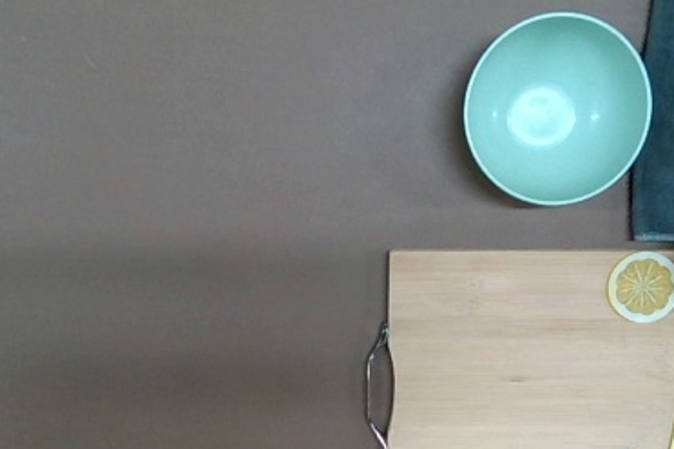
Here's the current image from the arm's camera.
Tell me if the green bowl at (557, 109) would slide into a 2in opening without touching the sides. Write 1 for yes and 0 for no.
0
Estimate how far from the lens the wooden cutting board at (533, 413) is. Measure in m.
0.588m from the camera.
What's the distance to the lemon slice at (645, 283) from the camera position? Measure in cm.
I'd estimate 56.1cm.
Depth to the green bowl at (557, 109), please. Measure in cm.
Its depth is about 54.2cm.
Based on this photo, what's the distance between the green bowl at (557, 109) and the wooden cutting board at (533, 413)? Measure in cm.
24.7cm
